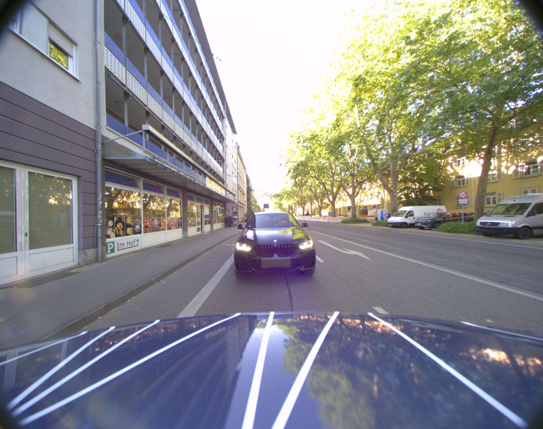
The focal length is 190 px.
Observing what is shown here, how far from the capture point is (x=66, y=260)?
4914 millimetres

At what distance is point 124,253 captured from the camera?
22.8 feet

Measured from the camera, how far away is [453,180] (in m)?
28.1

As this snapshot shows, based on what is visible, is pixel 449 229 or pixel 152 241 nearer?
pixel 152 241

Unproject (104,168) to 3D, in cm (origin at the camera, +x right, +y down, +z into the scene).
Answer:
(-526, -151, 595)

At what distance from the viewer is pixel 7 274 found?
12.3ft

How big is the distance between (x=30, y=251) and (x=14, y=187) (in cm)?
139

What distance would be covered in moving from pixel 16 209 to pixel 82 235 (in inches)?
57.5

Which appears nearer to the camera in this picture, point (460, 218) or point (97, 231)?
point (97, 231)

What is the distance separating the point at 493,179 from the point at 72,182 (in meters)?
37.6

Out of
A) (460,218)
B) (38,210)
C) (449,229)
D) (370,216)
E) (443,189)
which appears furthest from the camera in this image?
(370,216)

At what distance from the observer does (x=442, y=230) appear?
51.0 ft

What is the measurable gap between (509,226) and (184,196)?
756 inches

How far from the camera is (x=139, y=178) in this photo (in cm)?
767

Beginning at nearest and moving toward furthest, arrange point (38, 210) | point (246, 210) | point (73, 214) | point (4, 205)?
point (4, 205) < point (38, 210) < point (73, 214) < point (246, 210)

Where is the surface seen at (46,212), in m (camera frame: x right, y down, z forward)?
(-5.36, -0.10, 4.51)

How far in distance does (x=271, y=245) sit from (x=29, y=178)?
17.8 ft

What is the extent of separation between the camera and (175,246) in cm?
965

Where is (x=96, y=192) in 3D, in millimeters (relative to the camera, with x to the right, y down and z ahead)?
(-5118, -706, 5529)

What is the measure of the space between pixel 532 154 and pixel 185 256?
3388 centimetres

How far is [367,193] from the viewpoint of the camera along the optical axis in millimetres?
50600

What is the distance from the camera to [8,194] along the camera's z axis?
12.6ft

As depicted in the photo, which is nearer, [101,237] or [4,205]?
[4,205]
